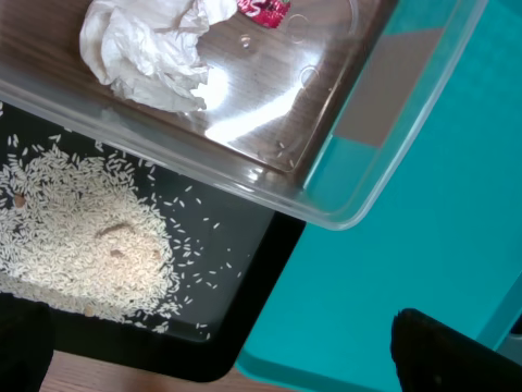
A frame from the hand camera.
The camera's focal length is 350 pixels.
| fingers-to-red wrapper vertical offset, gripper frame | up by 78 mm |
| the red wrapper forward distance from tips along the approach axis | 219 mm |
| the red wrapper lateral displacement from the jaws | right by 27 mm |
